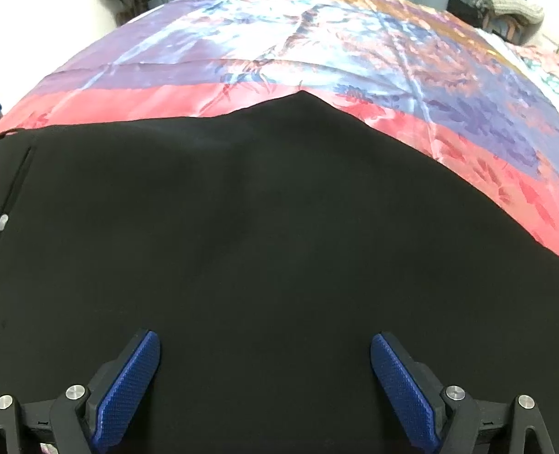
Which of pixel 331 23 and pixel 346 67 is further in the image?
pixel 331 23

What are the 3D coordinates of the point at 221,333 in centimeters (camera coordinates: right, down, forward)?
(-2.3, 4.2, 10.6)

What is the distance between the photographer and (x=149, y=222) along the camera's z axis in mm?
129

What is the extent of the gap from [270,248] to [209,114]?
0.17m

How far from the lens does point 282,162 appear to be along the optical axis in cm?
15.4

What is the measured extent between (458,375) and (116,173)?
205 mm

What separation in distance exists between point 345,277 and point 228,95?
8.71 inches

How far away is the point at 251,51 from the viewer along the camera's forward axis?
334 millimetres

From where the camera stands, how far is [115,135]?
0.15 meters

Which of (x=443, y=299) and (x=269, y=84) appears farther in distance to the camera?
(x=269, y=84)

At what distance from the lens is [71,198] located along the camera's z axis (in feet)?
0.43

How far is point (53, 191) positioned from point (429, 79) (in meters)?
0.47

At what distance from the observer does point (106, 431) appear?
5.0 cm

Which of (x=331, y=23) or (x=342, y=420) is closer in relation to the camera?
(x=342, y=420)

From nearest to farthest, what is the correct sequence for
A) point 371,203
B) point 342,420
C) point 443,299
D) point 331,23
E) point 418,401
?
1. point 418,401
2. point 342,420
3. point 443,299
4. point 371,203
5. point 331,23

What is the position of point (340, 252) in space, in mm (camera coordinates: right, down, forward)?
(28, 12, 128)

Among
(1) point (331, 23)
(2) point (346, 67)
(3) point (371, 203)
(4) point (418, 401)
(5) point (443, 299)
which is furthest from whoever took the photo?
(1) point (331, 23)

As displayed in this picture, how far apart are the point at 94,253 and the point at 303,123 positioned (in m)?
0.14

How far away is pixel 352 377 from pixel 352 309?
29mm

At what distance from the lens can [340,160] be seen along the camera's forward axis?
0.16 m

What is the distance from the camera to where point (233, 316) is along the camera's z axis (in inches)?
4.31

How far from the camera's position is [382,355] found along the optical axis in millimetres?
95

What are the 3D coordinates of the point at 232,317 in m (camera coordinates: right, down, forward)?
(-0.019, 0.037, 0.109)
